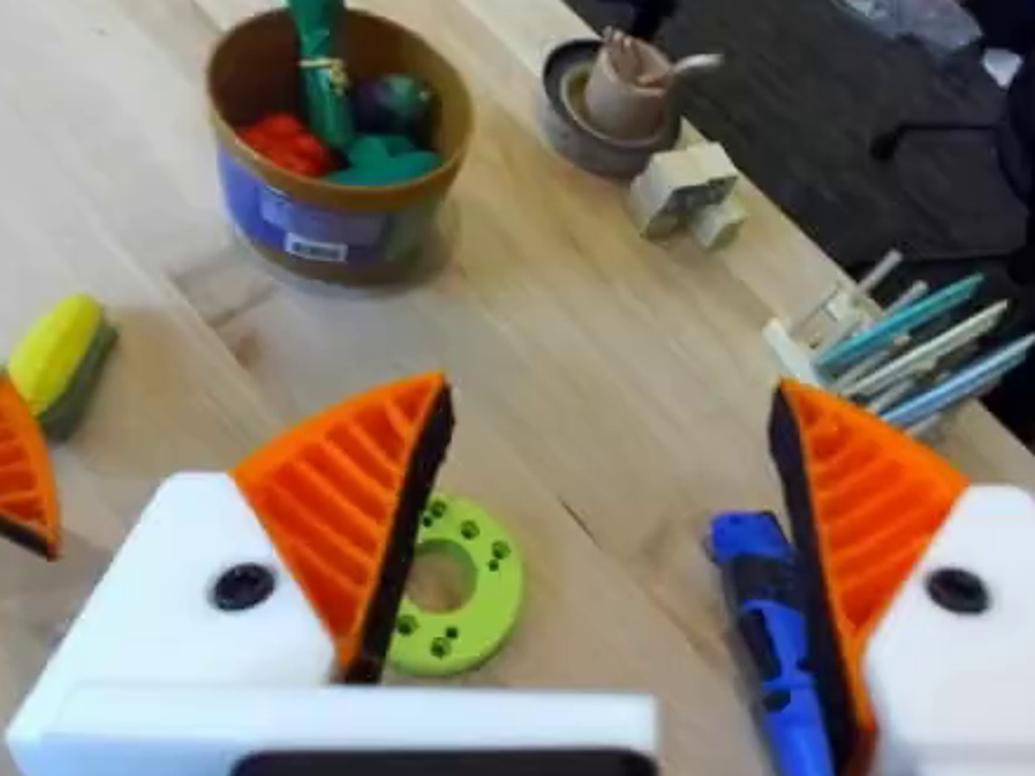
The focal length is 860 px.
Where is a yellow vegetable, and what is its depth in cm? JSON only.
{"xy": [52, 346], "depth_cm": 41.4}
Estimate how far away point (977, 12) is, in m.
2.87
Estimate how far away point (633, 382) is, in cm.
55.5
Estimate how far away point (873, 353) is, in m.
0.55
